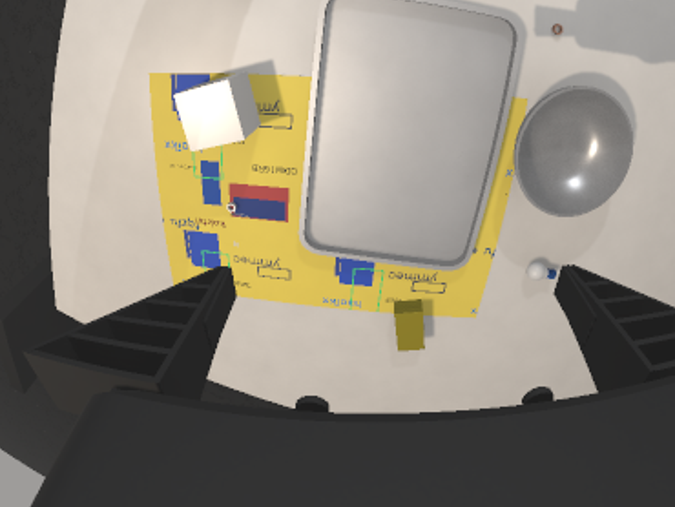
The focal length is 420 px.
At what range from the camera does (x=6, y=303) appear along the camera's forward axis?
110.5 cm

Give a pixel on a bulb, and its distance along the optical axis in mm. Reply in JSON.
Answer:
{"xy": [540, 272], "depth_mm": 431}

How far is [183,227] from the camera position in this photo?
46.5 cm

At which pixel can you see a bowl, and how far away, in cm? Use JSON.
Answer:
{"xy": [573, 150], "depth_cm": 37.0}

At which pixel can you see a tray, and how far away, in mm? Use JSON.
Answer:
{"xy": [404, 126], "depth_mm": 377}

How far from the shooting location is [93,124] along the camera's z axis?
0.407 metres

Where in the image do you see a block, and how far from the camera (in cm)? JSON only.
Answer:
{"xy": [218, 112], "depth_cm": 33.3}

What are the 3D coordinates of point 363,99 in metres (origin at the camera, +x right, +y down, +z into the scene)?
(0.025, -0.143, 0.367)

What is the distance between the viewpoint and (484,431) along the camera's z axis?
0.048 m

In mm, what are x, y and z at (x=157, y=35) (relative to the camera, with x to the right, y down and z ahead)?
(-184, -213, 349)

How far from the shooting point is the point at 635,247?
1.403ft

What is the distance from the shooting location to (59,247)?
0.509 meters

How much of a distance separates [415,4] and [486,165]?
0.562 ft

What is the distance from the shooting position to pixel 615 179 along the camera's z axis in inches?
13.59

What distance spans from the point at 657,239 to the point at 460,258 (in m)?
0.272

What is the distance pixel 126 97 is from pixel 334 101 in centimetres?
22.9

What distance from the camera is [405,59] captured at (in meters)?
0.343
